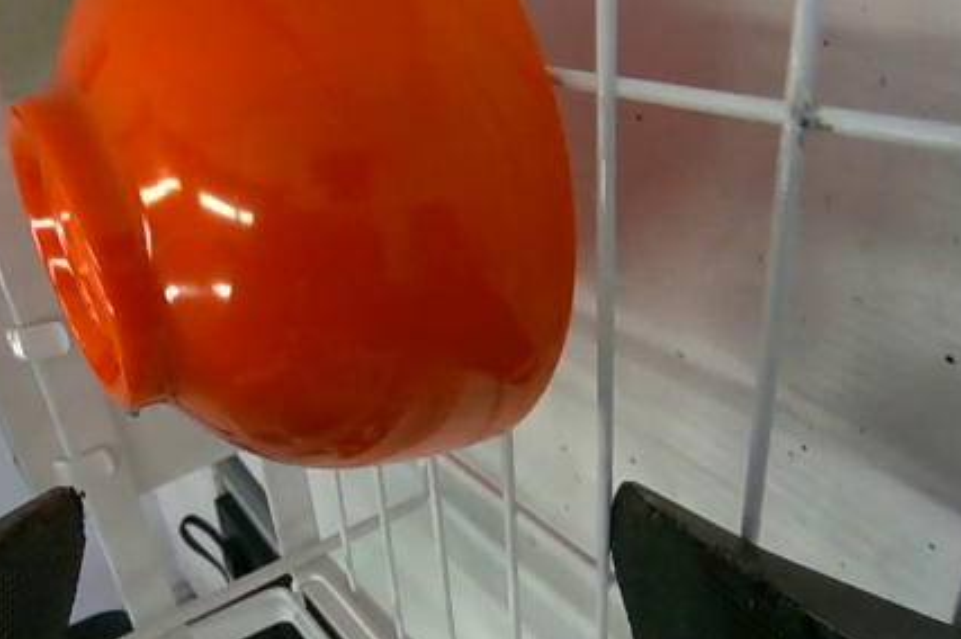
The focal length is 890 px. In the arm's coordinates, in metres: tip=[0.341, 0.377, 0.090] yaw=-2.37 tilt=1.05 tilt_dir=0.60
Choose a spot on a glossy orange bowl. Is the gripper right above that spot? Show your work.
Glossy orange bowl: pixel (289, 156)
Going straight down, the gripper lands at: (380, 463)
Gap right in the image ≈ -0.008 m
Gap up in the image ≈ 0.058 m
Image right, in the arm's axes = (cos(yaw), sin(yaw)) = (cos(-2.37), sin(-2.37)) = (-0.717, -0.697)
Image up, in the arm's axes = (-sin(yaw), cos(yaw)) = (0.697, -0.717)
Move = gap right × image right + gap up × image up = -0.008 × (-0.717, -0.697) + 0.058 × (0.697, -0.717) = (0.046, -0.036) m
New position = tip + move = (0.341, 0.377) + (0.046, -0.036) = (0.387, 0.341) m
Length of the move = √(0.046² + (-0.036)²) = 0.058 m
Lined up (within 0.02 m)? 0.058 ≥ 0.02, so no
